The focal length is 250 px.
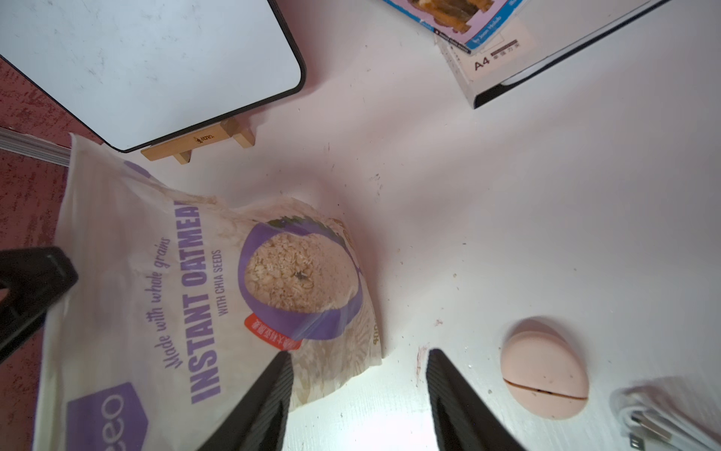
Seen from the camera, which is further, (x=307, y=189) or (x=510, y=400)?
(x=307, y=189)

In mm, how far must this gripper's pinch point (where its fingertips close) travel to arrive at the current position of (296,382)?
70

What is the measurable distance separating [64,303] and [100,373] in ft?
0.092

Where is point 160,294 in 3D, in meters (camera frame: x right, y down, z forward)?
(-0.089, 0.031, 0.116)

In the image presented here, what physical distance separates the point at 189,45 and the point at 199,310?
27.9cm

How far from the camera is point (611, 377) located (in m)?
0.166

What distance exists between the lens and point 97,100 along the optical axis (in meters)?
0.362

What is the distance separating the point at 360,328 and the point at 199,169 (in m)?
0.383

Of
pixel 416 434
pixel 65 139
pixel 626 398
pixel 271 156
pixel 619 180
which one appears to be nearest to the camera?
pixel 626 398

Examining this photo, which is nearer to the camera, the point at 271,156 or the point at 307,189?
the point at 307,189

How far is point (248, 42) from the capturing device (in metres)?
0.253

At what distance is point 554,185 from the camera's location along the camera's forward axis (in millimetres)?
201

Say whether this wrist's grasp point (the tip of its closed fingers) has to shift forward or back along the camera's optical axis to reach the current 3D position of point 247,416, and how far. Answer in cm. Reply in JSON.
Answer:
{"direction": "back", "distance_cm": 3.0}

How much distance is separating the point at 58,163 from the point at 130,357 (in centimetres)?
91.2

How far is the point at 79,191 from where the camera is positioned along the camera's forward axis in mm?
109

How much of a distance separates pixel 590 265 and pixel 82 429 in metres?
0.282

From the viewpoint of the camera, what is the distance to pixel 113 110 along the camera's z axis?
369mm

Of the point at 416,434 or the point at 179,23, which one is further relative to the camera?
the point at 179,23

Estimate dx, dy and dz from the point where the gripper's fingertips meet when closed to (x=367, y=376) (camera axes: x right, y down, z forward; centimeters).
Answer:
(1.0, 8.6, 14.2)

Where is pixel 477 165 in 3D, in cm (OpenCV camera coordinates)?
(11.0, -4.7, 23.0)

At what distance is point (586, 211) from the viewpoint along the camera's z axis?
0.189 m

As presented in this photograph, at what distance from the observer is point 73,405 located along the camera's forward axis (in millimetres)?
87

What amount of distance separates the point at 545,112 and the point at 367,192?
0.170 meters

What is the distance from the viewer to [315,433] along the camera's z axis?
0.249m

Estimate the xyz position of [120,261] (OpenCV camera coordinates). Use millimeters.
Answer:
(-104, 17, 111)

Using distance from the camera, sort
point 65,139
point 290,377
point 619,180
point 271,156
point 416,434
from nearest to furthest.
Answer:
point 290,377 < point 619,180 < point 416,434 < point 271,156 < point 65,139

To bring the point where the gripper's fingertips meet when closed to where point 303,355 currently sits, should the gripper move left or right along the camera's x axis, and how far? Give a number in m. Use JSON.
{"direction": "left", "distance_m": 0.031}
